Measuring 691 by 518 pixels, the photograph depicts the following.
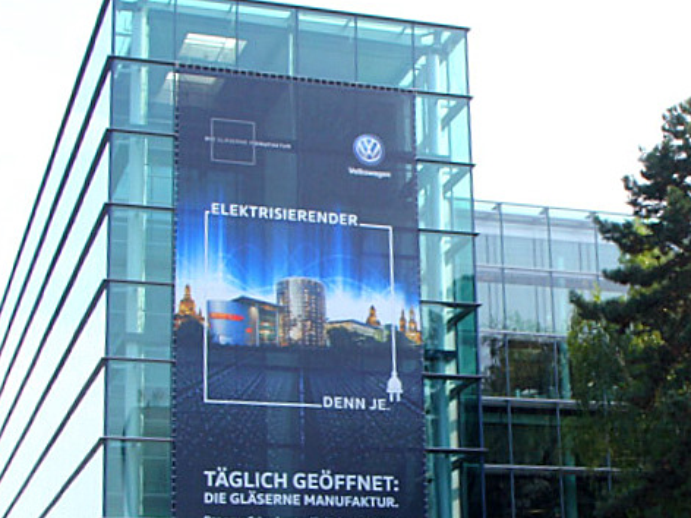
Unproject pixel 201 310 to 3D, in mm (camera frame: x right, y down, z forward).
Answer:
(-3432, 1269, 36562)

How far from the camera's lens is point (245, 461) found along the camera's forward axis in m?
35.5

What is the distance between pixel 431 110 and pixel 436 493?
35.3 ft

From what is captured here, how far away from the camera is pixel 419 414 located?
37.5 meters

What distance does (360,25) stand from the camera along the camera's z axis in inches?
1650

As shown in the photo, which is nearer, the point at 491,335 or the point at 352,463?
the point at 352,463

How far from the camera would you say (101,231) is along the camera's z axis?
40059 mm

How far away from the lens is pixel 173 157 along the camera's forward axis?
3888 cm

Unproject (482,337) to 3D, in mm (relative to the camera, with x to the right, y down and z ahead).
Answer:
(4362, 2493, 47727)

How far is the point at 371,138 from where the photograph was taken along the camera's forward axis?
39.6 metres

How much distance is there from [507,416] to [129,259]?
13.9m

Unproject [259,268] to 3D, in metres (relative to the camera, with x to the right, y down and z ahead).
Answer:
(-2.08, 0.25, 37.39)

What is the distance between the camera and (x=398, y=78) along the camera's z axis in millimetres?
41812

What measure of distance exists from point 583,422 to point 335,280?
10.2 m

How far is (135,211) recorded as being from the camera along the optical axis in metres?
39.2

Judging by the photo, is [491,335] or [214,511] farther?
[491,335]

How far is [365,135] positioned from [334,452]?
28.3ft

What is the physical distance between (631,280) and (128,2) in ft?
49.3

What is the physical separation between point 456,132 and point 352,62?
3457 millimetres

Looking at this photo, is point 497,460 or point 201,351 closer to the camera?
point 201,351

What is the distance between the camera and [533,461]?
151ft
